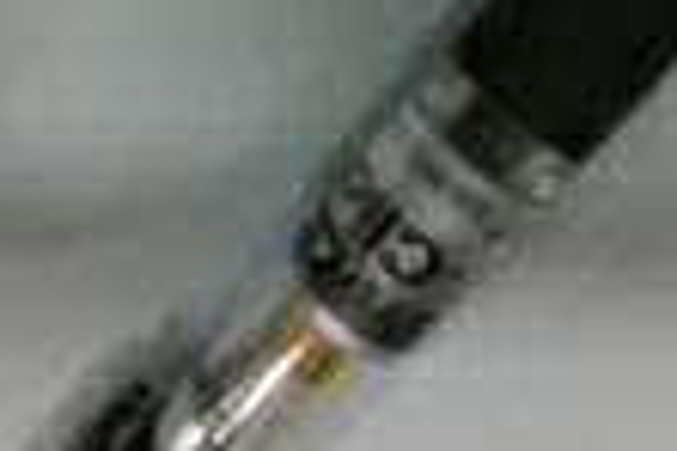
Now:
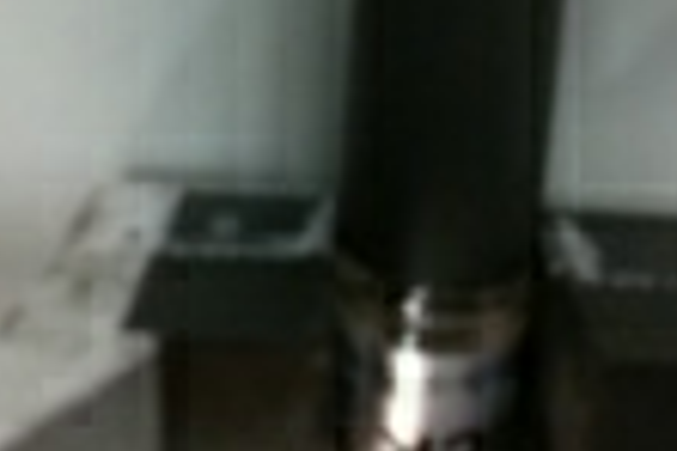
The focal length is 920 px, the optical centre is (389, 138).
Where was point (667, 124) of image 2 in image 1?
out of view
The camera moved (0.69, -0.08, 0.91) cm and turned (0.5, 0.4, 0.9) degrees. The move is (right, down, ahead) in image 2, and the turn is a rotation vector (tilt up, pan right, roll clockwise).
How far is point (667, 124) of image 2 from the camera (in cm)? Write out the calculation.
Same point in image 1: out of view, so can't triangulate
Depth by eye ≈ 6.0 cm
